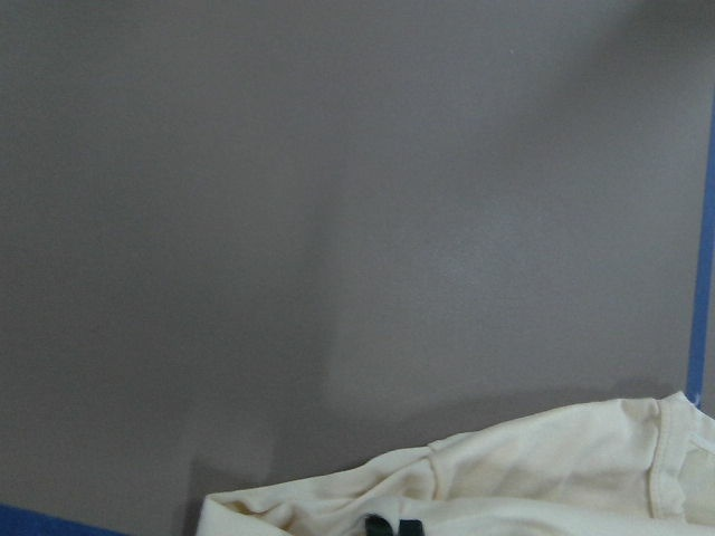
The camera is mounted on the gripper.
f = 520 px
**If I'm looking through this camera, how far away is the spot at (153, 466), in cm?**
17.9 cm

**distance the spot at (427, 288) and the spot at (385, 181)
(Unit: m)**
0.051 m

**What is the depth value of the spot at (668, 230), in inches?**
10.8 in

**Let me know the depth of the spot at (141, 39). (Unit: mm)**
209 mm

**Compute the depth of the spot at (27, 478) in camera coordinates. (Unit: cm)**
16.7 cm

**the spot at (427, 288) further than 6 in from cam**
yes

